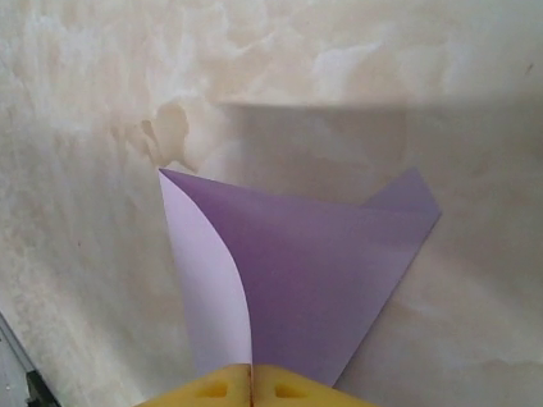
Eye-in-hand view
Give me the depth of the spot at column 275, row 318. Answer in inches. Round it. 5
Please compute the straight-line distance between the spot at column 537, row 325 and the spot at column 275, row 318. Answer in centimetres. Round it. 6
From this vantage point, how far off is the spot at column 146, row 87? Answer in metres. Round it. 0.21
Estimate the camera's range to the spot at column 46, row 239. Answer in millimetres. 392
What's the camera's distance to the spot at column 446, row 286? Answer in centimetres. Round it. 12
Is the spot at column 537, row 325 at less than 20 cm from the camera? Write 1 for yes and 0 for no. 1
